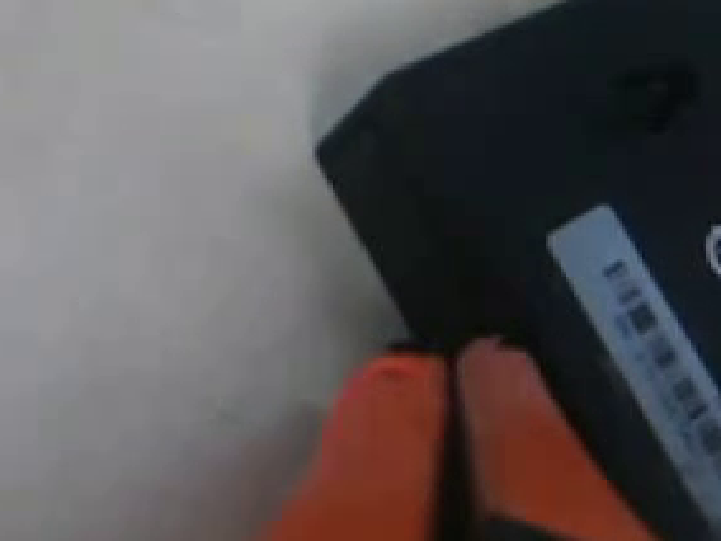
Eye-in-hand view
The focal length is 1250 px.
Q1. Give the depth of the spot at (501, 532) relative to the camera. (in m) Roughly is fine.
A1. 0.09 meters

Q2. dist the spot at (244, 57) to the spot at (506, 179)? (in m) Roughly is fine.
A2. 0.04 meters

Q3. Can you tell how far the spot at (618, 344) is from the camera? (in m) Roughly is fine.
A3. 0.12 meters

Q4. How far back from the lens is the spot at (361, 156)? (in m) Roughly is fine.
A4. 0.13 meters

